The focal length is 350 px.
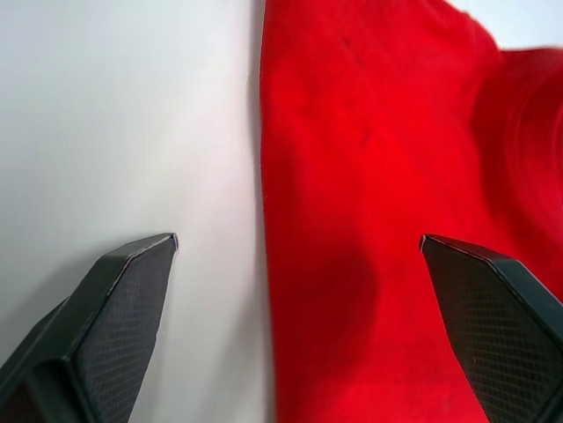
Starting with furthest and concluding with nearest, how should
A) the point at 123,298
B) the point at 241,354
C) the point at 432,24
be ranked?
the point at 432,24
the point at 241,354
the point at 123,298

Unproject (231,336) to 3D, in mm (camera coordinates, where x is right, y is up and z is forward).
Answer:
(-14, -37, 99)

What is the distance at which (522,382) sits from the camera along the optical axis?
61 mm

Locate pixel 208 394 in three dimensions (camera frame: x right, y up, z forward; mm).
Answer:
(-20, -50, 92)

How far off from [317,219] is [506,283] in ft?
0.188

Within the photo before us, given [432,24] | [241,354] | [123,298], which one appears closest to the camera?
[123,298]

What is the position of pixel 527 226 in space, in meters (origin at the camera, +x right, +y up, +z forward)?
(0.122, -0.009, 0.169)

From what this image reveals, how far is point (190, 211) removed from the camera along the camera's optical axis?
0.344ft

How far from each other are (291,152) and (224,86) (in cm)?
3.4

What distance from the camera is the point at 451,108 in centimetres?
18.9

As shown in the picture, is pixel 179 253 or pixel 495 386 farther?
pixel 179 253

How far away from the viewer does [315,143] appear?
123mm

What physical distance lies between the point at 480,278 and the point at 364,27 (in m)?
0.128

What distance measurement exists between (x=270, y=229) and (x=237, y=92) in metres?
0.051

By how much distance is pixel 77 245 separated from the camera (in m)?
0.089

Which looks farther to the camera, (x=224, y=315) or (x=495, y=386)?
(x=224, y=315)

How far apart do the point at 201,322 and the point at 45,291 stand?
4.0 centimetres

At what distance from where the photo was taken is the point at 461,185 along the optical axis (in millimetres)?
172

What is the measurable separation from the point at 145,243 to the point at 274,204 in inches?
1.77

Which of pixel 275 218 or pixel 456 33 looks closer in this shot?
pixel 275 218

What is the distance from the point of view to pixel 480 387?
72mm

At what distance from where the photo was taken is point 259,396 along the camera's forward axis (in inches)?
3.81

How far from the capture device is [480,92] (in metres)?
0.193
